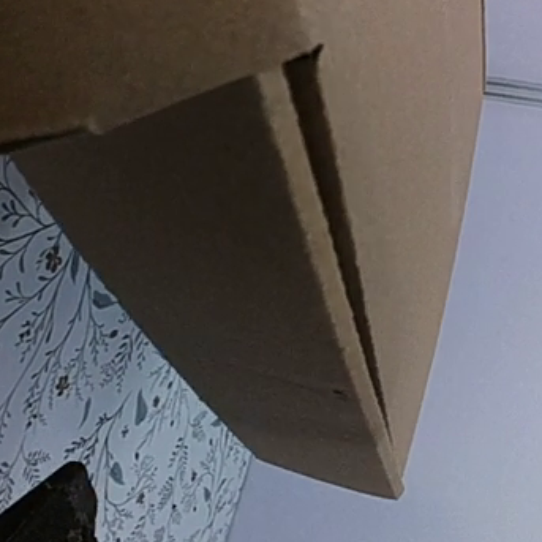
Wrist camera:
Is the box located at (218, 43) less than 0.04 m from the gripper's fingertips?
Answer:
No.
